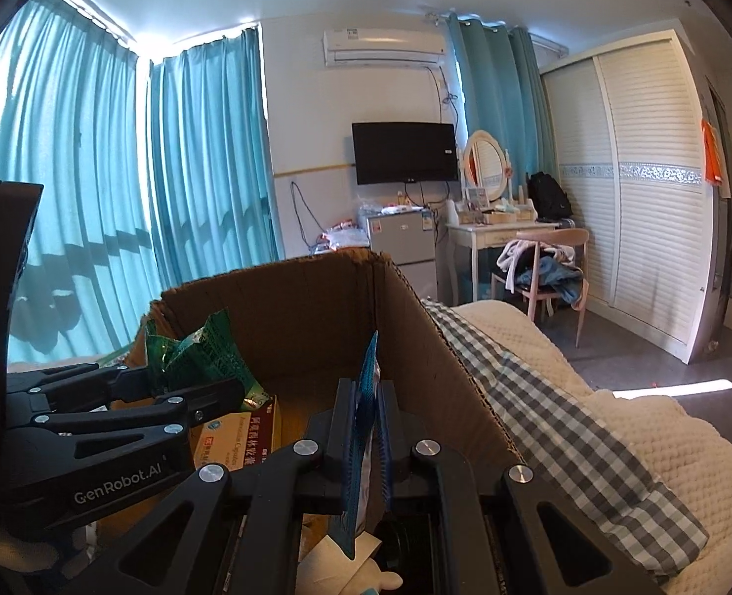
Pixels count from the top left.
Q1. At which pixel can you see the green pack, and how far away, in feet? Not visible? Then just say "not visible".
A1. (197, 358), 0.4 feet

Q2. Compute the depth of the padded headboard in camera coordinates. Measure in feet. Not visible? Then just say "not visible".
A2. not visible

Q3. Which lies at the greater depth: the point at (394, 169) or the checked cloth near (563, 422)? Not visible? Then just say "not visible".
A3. the point at (394, 169)

